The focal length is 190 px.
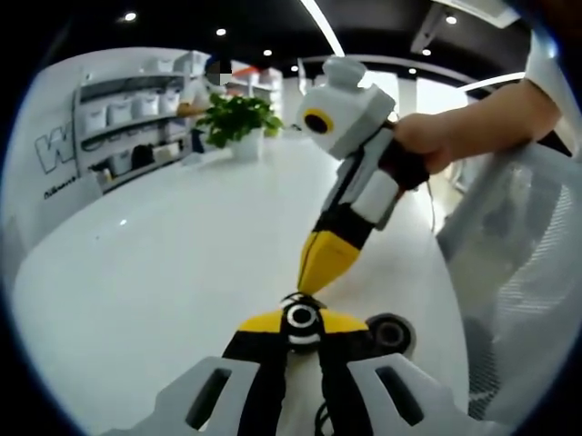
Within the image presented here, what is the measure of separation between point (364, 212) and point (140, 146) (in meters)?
2.295

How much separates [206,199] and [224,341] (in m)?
0.325

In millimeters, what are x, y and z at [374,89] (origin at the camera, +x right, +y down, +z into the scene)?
(61, -106, 118)

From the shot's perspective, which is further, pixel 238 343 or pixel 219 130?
pixel 219 130

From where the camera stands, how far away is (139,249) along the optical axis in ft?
0.720

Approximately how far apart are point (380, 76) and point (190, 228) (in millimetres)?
5516

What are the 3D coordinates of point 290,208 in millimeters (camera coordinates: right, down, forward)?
(-11, -23, 319)

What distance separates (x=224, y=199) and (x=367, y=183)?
0.320 meters

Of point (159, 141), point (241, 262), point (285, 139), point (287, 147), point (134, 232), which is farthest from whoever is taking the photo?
point (159, 141)

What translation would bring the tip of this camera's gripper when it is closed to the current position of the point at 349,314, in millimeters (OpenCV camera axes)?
(39, 16, 24)

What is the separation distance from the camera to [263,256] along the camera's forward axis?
21.0 cm

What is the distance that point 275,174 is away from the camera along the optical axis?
20.18 inches

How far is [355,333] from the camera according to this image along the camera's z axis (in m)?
0.082

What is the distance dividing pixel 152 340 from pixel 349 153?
0.246 m

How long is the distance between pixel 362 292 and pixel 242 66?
442.0 cm

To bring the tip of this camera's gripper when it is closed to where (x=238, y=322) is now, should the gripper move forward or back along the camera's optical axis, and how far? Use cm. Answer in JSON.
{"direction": "forward", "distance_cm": 1.9}

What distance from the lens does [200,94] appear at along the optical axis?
1050mm

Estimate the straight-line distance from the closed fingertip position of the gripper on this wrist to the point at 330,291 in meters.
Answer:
0.055

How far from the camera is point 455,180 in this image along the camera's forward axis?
2.705 meters

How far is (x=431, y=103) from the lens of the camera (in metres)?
3.328

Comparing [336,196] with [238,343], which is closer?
[238,343]

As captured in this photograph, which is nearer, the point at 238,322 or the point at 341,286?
the point at 238,322

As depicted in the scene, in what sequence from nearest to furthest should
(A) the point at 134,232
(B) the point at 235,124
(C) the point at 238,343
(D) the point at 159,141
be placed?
(C) the point at 238,343
(A) the point at 134,232
(B) the point at 235,124
(D) the point at 159,141

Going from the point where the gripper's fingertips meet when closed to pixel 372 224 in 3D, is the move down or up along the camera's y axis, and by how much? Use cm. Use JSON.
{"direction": "up", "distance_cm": 5.7}

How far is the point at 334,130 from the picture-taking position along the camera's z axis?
0.145m

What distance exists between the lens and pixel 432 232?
236mm

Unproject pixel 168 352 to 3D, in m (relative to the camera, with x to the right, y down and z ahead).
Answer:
(-0.100, 0.102, 0.100)
